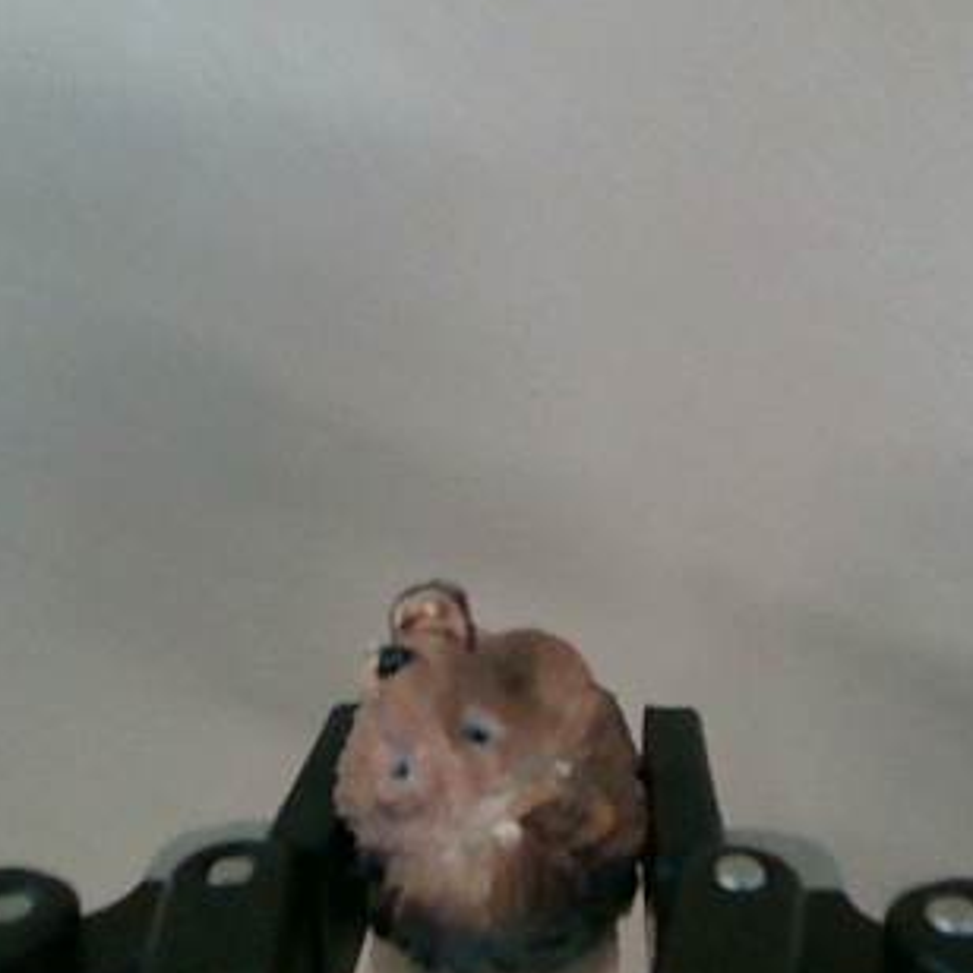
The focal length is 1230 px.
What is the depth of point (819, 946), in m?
0.114
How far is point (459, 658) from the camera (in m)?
0.127
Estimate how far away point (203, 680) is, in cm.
31.6
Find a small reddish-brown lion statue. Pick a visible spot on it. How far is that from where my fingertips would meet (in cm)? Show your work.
Where the fingertips would meet: at (514, 827), depth ≈ 16.4 cm
Small reddish-brown lion statue: at (491, 807), depth ≈ 11.9 cm
Ahead = object depth - fingertip depth = 11.9 - 16.4 = -4.5 cm
Right of the fingertips ≈ 0.1 cm
Down from the fingertips ≈ -1.9 cm
Distance = sqrt(ahead^2 + right^2 + down^2) = sqrt((-4.5)^2 + 0.1^2 + (-1.9)^2) = 4.9 cm
